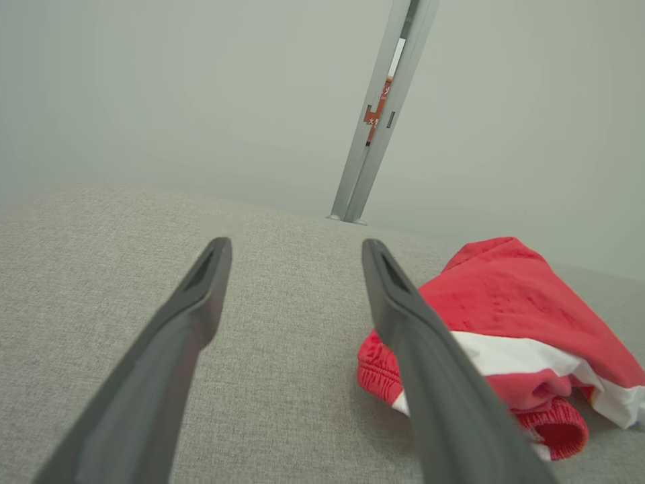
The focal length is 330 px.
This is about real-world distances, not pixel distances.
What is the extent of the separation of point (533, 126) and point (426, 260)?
532 millimetres

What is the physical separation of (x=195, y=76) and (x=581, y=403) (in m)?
0.74

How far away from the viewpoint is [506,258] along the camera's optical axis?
29.8 centimetres

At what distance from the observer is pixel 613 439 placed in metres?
0.27

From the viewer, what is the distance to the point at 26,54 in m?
0.56

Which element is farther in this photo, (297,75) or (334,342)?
(297,75)

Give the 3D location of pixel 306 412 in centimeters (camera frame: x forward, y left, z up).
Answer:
(21.8, 1.0, -11.2)

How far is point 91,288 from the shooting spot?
0.25 m

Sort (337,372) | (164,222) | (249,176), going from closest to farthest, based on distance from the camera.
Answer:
(337,372) < (164,222) < (249,176)

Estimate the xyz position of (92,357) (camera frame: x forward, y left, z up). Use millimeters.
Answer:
(204, 153, -78)

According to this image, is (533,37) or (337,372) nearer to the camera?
(337,372)

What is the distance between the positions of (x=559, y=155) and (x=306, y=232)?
2.299 ft

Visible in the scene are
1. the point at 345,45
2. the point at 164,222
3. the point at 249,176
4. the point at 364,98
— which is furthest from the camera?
the point at 249,176

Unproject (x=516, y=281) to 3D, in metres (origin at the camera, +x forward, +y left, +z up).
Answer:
(0.261, -0.145, -0.029)

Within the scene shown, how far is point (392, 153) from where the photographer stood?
75.3 centimetres

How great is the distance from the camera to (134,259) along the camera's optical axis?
11.58 inches

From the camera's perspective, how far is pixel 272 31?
599mm

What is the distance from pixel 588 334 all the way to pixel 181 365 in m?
0.26

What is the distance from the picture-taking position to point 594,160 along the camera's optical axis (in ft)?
2.66

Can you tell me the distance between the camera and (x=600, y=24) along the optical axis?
0.65 metres

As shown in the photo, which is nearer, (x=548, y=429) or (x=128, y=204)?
(x=548, y=429)

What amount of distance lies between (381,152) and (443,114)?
14.8 centimetres

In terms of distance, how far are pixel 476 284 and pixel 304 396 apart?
15.3 centimetres
